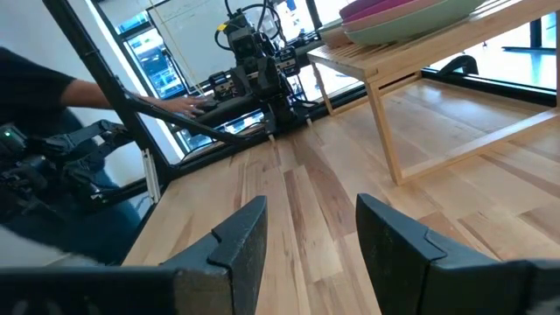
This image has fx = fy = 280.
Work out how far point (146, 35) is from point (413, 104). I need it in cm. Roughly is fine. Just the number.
366
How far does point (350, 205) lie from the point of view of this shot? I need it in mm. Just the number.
396
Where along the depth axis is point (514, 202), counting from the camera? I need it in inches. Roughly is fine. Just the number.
12
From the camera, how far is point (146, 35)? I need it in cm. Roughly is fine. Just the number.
339
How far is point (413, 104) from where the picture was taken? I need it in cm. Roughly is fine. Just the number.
61
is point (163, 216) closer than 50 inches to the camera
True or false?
True
